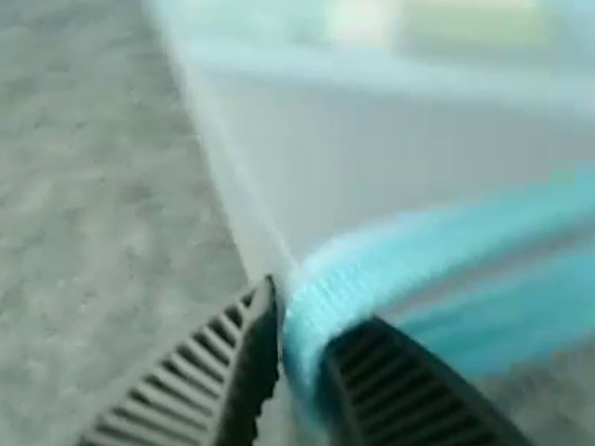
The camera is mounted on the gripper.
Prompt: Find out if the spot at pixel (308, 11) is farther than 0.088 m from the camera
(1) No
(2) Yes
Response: (2) Yes

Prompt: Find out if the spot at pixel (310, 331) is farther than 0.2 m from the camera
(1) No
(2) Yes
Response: (1) No

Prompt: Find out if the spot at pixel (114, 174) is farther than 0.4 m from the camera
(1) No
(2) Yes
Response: (1) No

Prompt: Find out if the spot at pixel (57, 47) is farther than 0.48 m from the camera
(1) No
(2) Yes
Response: (1) No

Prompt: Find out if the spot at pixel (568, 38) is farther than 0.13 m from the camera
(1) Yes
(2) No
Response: (1) Yes

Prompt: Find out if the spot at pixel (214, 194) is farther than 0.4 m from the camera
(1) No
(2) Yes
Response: (1) No

